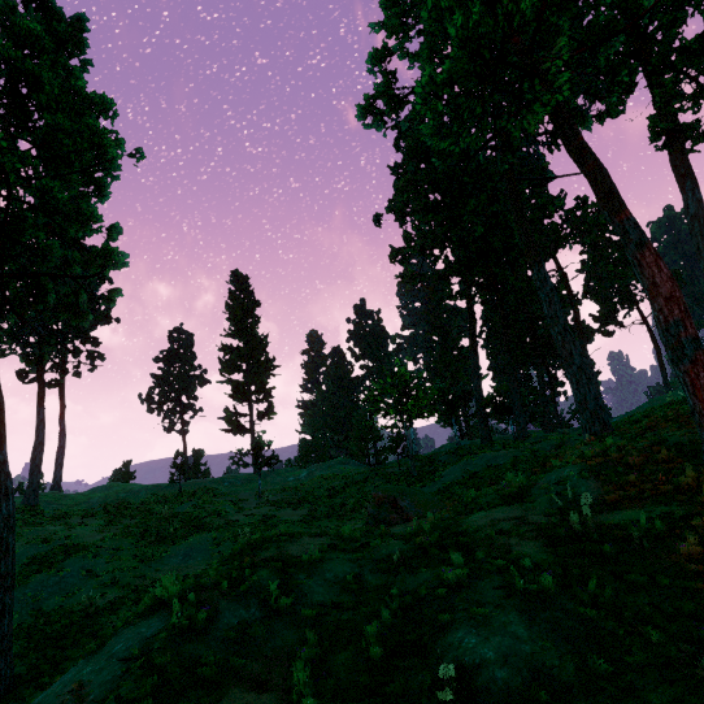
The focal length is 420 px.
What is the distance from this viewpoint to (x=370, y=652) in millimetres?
5881

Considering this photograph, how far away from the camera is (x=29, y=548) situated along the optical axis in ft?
68.7

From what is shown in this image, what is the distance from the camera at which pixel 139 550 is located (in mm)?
19812

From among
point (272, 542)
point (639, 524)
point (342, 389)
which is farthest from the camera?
point (342, 389)

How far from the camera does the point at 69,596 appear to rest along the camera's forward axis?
53.7ft

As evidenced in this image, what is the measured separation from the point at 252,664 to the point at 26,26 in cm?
1956

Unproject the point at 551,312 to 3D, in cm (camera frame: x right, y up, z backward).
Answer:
(974, 190, -2092)

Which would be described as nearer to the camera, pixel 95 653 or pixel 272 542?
pixel 95 653

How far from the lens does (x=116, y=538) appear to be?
20.4 metres

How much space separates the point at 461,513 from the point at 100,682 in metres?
9.03

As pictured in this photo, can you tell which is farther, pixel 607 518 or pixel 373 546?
pixel 373 546

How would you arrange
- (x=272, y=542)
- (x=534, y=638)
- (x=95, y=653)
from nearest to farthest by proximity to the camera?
(x=534, y=638), (x=95, y=653), (x=272, y=542)

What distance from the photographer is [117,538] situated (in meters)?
20.4

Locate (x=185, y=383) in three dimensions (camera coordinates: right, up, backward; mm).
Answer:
(-21185, -4123, -51566)

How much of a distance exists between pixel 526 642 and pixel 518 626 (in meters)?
0.26

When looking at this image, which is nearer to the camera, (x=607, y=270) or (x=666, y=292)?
(x=666, y=292)

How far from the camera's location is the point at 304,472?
40.9 metres

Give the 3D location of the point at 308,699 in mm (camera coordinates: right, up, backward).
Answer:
(-543, -4290, -5000)

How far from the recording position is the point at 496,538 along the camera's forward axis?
825cm

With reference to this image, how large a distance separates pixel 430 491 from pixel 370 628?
16856mm

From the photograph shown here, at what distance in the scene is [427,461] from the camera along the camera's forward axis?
32.4 meters

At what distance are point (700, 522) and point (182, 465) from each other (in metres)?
34.7

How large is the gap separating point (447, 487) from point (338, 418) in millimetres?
41088
